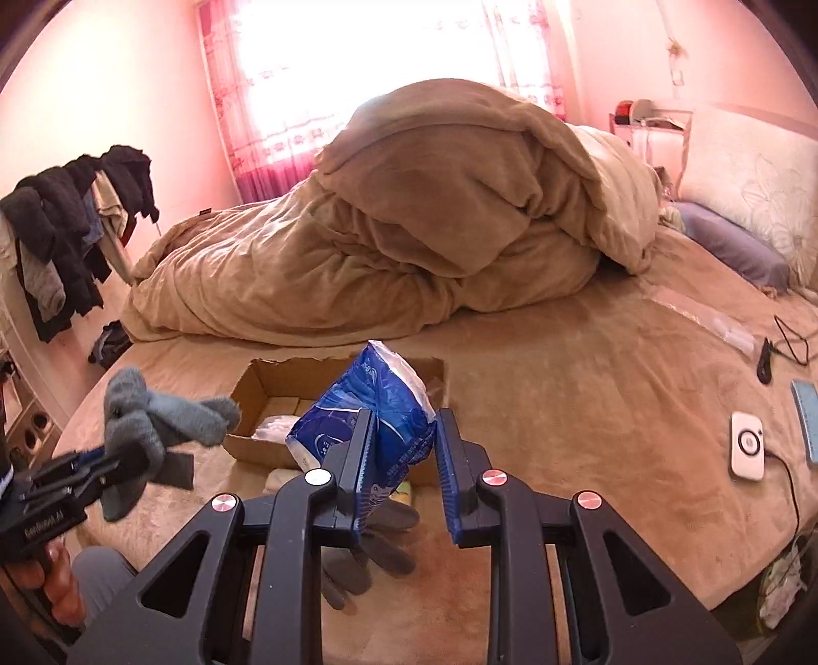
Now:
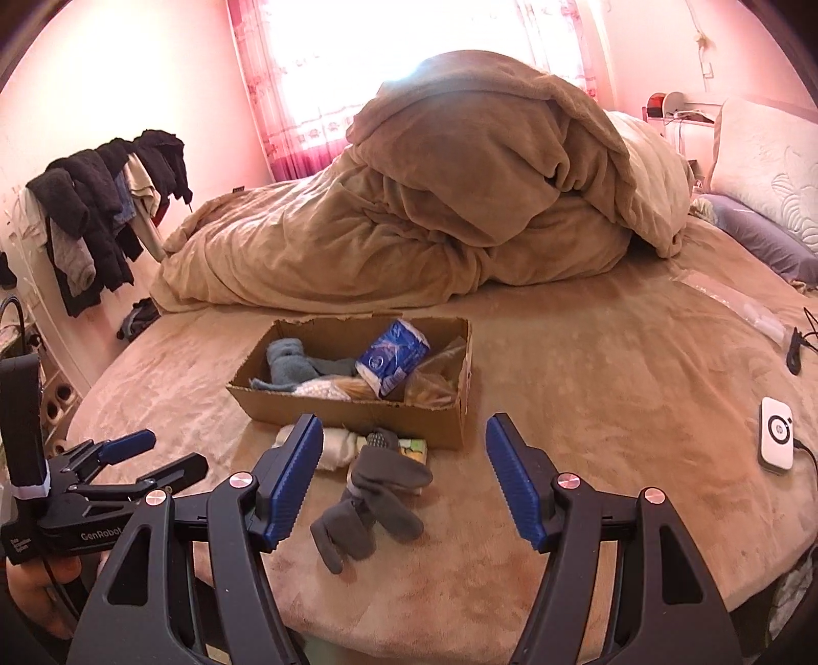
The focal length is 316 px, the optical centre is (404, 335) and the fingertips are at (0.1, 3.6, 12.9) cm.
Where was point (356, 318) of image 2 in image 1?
[333, 359]
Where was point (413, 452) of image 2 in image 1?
[398, 494]
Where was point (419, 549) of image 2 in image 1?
[412, 582]
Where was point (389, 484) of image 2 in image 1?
[379, 527]
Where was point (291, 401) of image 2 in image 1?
[277, 447]
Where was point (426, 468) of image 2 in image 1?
[412, 509]
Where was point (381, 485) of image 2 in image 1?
[371, 529]
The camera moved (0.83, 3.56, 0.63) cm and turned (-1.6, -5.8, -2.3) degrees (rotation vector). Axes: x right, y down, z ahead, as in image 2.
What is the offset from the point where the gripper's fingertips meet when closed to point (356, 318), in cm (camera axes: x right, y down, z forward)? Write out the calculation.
Same point in image 1: (333, 359)
Lens distortion: small
With the camera's turn undone = (333, 359) rotated by (1.6, 5.8, 2.3) degrees = (365, 348)
Disparity in y = 348 - 318 = 30 px
Pixels from centre = 348 - 335 = 13 px
Depth = (focal length * move down - pixels from centre * move ahead) / disparity = (316 * 3.56 - 13 * 0.63) / 30 = (1124.96 - 8.19) / 30 = 1116.77 / 30 = 37.2 cm
Right of the camera = (x - centre x) * depth / focal length = (356 - 404) * 37.2 / 316 = -5.7 cm
Down from the camera = (y - centre y) * depth / focal length = (318 - 335) * 37.2 / 316 = -2.0 cm
From the fingertips = (right, down, depth) - fingertips = (-5.7, -2.0, 37.2) - (0.1, 3.6, 12.9) = (-5.8, -5.6, 24.3) cm
If I closed now, would that point be between the fingertips? no
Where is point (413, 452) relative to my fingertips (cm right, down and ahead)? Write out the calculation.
Same point in image 1: (398, 494)
Lens distortion: too large to triangulate
Depth by eye ≈ 25.6 cm
Right of the camera ≈ 0.8 cm
Down from the camera ≈ 9.9 cm
From the fingertips = (right, down, depth) - fingertips = (0.8, 9.9, 25.6) - (0.1, 3.6, 12.9) = (0.7, 6.3, 12.7) cm
If I closed now, would that point be between the fingertips? no
